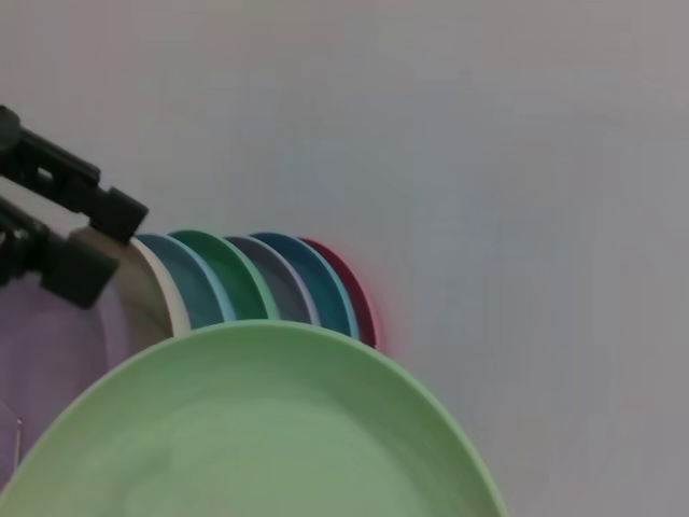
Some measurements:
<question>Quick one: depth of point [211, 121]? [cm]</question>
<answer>58.7 centimetres</answer>
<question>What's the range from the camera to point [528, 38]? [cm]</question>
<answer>44.1 centimetres</answer>
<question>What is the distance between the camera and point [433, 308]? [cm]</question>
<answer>48.3 centimetres</answer>
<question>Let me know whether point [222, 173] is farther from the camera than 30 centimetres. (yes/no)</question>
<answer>yes</answer>
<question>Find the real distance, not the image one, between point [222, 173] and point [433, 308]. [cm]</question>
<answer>23.3 centimetres</answer>
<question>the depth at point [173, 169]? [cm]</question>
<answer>61.3 centimetres</answer>
